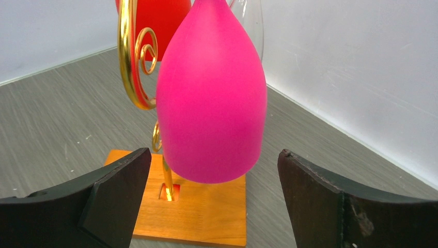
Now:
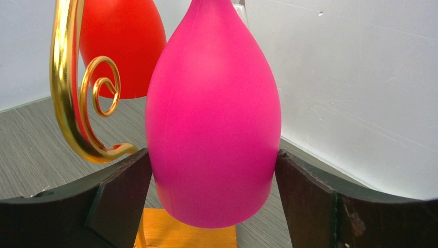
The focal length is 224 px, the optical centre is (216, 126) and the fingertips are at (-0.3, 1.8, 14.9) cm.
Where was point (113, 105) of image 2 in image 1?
[152, 65]
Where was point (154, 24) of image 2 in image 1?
out of view
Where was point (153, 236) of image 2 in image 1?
[176, 177]
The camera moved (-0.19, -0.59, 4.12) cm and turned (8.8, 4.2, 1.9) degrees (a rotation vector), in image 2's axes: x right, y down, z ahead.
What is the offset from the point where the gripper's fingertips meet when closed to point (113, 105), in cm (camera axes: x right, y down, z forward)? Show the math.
Match in image 1: (152, 65)
Lens distortion: small
Corrected for the turn = (152, 65) rotated by (-8.8, -4.2, -1.9) degrees = (135, 102)
Shift in x = 135 - 113 = 22 px
Pixels from centre = 135 - 216 = -81 px
Depth = (focal length * move right - pixels from centre * move ahead) / shift = (224 * (-0.19) - (-81) * 4.12) / 22 = (-42.56 - (-333.72)) / 22 = 291.16 / 22 = 13.2 cm
Right of the camera = (x - centre x) * depth / focal length = (113 - 216) * 13.2 / 224 = -6.1 cm
Down from the camera = (y - centre y) * depth / focal length = (105 - 126) * 13.2 / 224 = -1.2 cm
Offset = (right, down, depth) - fingertips = (-6.1, -1.2, 13.2) - (-0.3, 1.8, 14.9) = (-5.8, -3.0, -1.7) cm
Between the fingers? no
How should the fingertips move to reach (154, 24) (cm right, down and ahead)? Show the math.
Match in image 1: out of view, so can't triangulate
Depth by eye: about 19.0 cm
Right of the camera: about -5.3 cm
Down from the camera: about -8.8 cm
Offset = (right, down, depth) - fingertips = (-5.3, -8.8, 19.0) - (-0.3, 1.8, 14.9) = (-5.0, -10.6, 4.1) cm
Between the fingers? no
